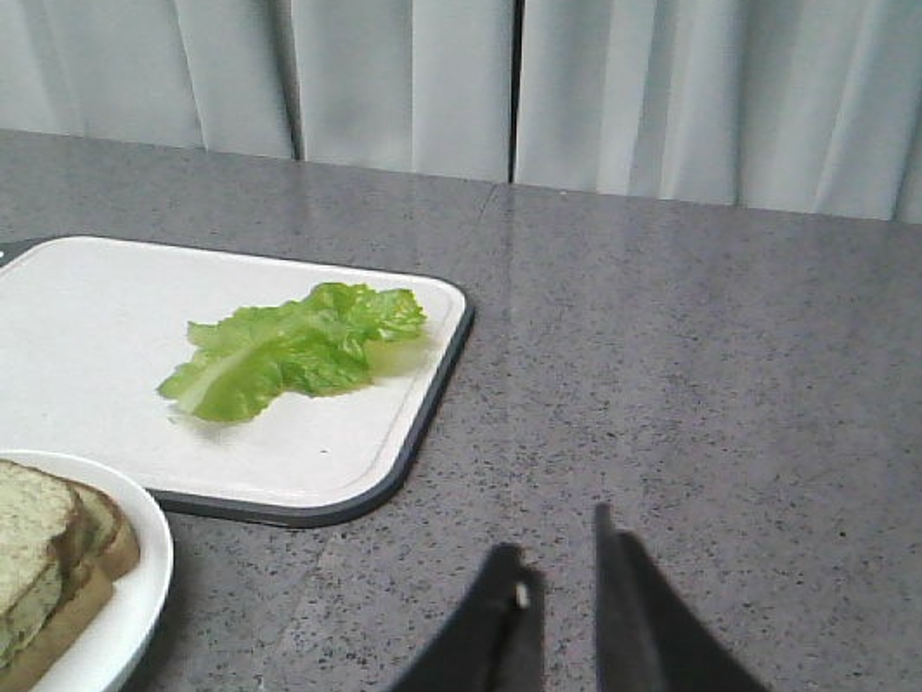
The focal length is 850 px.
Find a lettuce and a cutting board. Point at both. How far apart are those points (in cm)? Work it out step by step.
Lettuce: at (305, 347), depth ≈ 48.4 cm
Cutting board: at (97, 311), depth ≈ 53.0 cm
Difference in the image plane ≈ 14.2 cm
Depth difference = 53.0 - 48.4 = 4.6 cm
Straight-line distance = √(difference in the image plane² + depth difference²) = √(14.2² + 4.6²) = 14.9 cm
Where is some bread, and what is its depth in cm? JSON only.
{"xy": [66, 538], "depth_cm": 32.7}
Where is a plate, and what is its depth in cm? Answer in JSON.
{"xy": [94, 668], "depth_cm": 31.5}
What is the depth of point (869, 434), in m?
0.480
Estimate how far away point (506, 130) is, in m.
0.750
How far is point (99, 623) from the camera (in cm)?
33.3
